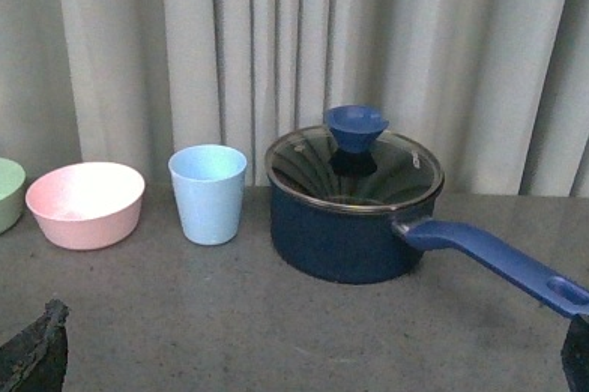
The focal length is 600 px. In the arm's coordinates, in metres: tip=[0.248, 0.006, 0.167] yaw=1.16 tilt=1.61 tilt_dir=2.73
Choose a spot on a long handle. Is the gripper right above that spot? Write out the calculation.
Long handle: pixel (513, 265)
Spot straight below the gripper: below the image
Gap right in the image ≈ 0.161 m
Gap up in the image ≈ 0.266 m
Image right, in the arm's axes = (cos(yaw), sin(yaw)) = (cos(1.16), sin(1.16)) = (0.399, 0.917)
Image up, in the arm's axes = (-sin(yaw), cos(yaw)) = (-0.917, 0.399)
Move = gap right × image right + gap up × image up = 0.161 × (0.399, 0.917) + 0.266 × (-0.917, 0.399) = (-0.180, 0.254) m
Goal = tip + move = (0.248, 0.006) + (-0.180, 0.254) = (0.068, 0.260) m
Length of the move = √((-0.180)² + 0.254²) = 0.311 m
Lined up (within 0.02 m)? 0.311 ≥ 0.02, so no
